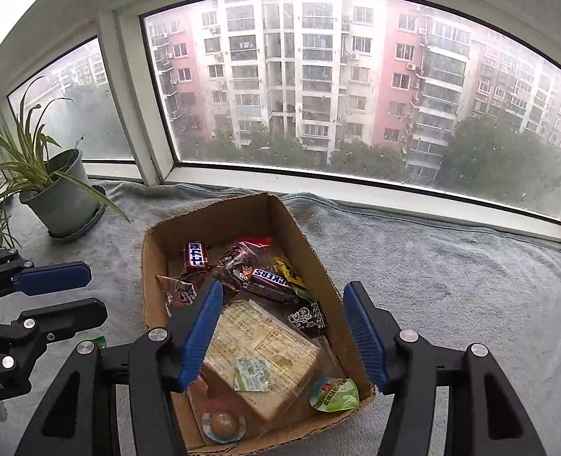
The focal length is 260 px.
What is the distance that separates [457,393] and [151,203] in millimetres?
459

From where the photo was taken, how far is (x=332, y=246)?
1.090 feet

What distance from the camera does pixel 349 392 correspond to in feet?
0.58

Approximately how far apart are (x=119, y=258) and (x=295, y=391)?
302 millimetres

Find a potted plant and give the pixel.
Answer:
(58, 198)

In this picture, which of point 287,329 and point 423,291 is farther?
point 423,291

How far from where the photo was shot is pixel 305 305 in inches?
10.10

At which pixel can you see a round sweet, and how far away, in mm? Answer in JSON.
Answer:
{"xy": [223, 424], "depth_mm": 177}

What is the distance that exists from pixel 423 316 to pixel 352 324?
8.51 inches

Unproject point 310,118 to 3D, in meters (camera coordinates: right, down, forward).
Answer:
(0.041, -0.152, 0.335)

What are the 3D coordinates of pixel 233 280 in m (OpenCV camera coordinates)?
(-0.047, 0.054, 0.256)

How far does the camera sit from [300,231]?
0.27 metres

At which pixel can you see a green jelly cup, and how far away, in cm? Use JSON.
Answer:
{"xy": [333, 394], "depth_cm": 18.2}

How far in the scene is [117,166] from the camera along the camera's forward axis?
1.529 feet

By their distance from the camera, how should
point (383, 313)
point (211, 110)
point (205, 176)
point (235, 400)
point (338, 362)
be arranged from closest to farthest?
point (383, 313)
point (235, 400)
point (338, 362)
point (211, 110)
point (205, 176)

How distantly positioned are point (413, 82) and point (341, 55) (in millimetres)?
98

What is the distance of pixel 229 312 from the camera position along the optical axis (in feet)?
0.76

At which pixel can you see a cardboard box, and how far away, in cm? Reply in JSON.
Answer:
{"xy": [323, 275], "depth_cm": 23.6}

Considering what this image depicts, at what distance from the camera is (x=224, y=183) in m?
0.41

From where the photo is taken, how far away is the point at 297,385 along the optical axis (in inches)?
7.14

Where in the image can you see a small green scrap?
[97,342]

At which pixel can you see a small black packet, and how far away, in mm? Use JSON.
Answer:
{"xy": [307, 317], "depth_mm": 243}

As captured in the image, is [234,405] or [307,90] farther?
[307,90]
